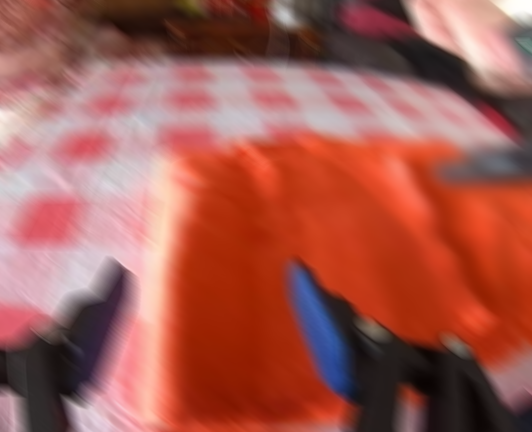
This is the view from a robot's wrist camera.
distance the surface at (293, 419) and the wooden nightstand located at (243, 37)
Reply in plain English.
Straight line: 1145 mm.
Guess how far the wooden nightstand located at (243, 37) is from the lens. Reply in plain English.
It's about 998 mm away.
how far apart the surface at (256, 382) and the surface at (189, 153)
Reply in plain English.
About 185 mm.
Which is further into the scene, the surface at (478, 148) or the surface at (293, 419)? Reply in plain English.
The surface at (478, 148) is more distant.
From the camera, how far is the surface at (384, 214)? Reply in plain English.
That's 238 mm.
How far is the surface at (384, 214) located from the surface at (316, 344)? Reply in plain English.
Around 171 mm, point to point.
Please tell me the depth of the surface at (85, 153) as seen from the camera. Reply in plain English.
Its depth is about 275 mm.
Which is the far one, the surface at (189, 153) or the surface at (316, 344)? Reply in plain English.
Probably the surface at (189, 153).
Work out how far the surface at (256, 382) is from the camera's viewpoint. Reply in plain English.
Its depth is about 141 mm.
